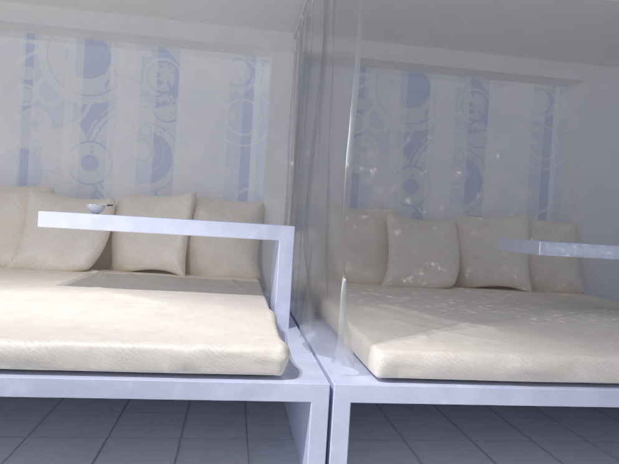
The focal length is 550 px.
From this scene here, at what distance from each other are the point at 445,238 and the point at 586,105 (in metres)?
1.45

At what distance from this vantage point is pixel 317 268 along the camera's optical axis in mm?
2093

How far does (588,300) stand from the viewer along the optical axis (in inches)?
133

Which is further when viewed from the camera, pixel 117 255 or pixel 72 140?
pixel 72 140

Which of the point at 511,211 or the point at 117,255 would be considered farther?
the point at 511,211

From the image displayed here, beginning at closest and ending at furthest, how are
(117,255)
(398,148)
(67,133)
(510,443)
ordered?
(510,443) < (117,255) < (67,133) < (398,148)

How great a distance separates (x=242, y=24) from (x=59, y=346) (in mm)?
2575

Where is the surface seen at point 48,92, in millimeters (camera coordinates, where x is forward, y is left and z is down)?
(3610, 1704, -909)

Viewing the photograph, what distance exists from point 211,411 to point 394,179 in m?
2.28

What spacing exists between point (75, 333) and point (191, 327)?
36 centimetres

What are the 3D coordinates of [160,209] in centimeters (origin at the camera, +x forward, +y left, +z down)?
(343, 93, -14)

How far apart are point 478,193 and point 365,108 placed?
103 cm

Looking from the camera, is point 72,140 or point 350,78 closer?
point 350,78

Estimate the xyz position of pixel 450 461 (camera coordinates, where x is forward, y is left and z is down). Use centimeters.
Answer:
(186, -47, 77)

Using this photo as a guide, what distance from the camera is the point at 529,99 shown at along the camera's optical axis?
406cm

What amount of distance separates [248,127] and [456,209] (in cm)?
160

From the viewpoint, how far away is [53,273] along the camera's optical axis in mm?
3053

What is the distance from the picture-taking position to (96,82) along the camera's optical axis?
365cm

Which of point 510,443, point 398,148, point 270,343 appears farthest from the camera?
point 398,148

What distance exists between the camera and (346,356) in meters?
1.71

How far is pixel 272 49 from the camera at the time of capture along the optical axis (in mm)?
3605

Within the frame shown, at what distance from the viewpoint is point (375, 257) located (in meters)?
3.61

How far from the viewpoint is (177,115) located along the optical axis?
3724 millimetres
